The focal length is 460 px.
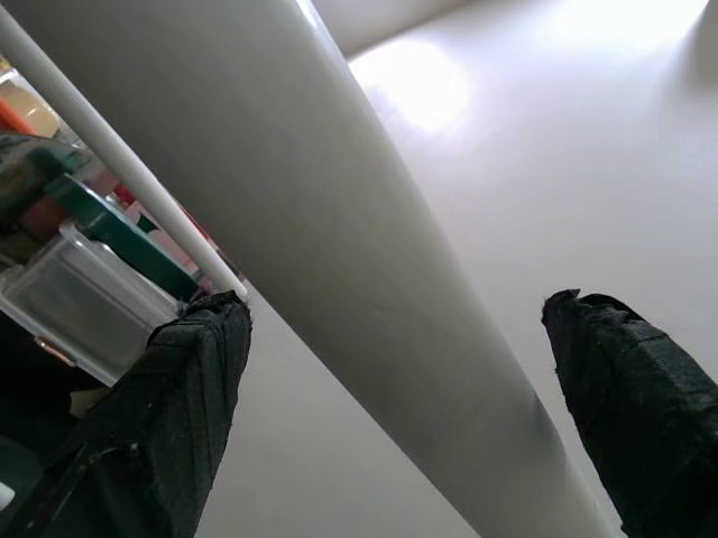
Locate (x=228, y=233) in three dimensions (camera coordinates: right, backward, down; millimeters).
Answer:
(-19, -65, -4)

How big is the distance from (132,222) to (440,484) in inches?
33.10

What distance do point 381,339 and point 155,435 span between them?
35mm

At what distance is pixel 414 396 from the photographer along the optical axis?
79mm

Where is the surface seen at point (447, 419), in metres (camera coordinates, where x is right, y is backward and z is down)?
(0.016, -0.084, 0.029)

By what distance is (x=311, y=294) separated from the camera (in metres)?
0.07

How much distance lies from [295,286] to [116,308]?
774 mm

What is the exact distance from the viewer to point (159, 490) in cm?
6.2

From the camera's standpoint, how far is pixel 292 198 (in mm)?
62

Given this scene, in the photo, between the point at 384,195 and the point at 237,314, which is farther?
the point at 237,314

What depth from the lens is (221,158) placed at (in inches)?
2.39

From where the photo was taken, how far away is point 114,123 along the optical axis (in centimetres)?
6.2

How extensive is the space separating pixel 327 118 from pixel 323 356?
1.50 inches

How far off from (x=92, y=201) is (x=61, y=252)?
12.5 cm

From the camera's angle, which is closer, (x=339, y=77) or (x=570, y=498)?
(x=339, y=77)

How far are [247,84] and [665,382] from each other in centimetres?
7.2

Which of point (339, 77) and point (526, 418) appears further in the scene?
point (526, 418)

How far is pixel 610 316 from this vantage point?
0.08m

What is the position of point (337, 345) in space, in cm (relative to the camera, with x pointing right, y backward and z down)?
(-0.3, -7.3, 1.3)

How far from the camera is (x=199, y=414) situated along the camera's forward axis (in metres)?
0.07

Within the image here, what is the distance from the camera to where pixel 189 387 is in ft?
0.23
